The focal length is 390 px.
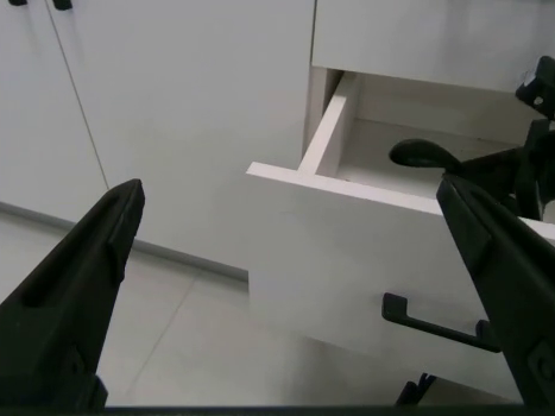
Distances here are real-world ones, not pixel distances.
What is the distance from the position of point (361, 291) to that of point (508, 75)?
0.960 ft

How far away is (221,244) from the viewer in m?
0.741

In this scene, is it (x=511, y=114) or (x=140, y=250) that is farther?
(x=140, y=250)

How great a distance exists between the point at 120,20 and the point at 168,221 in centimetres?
36.0

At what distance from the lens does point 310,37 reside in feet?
1.530

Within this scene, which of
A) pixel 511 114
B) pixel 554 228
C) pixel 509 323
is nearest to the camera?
pixel 509 323

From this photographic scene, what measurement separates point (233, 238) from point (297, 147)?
0.238m

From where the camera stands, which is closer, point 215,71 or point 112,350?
point 215,71

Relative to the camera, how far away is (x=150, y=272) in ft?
2.933

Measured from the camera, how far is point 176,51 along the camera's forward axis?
528mm

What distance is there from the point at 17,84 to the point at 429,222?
713mm

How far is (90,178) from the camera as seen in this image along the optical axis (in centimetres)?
74.6

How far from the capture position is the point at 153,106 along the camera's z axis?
1.953 ft

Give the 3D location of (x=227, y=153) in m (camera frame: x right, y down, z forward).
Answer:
(-0.080, -0.084, 0.608)

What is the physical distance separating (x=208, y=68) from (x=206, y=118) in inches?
3.01

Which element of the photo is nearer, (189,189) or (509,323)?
(509,323)

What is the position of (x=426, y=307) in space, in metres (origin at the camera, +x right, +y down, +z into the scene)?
(0.125, 0.084, 0.332)

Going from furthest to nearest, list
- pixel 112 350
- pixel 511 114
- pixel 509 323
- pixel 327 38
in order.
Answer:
1. pixel 112 350
2. pixel 511 114
3. pixel 327 38
4. pixel 509 323

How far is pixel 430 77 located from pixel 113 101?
46.8 centimetres

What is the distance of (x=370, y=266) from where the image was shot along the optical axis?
31.9cm

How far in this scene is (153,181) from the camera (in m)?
0.695

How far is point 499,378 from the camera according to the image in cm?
37.0

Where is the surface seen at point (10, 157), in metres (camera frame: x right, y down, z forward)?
(-0.558, -0.105, 0.789)
